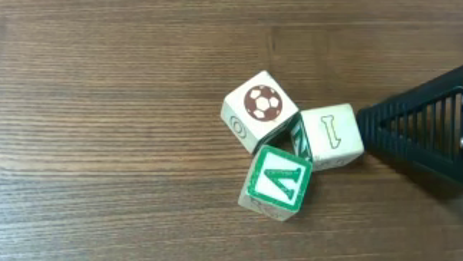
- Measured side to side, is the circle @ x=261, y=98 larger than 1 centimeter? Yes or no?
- Yes
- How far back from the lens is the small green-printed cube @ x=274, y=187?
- Around 244 millimeters
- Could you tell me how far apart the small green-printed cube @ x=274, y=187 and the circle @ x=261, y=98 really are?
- Around 50 millimeters
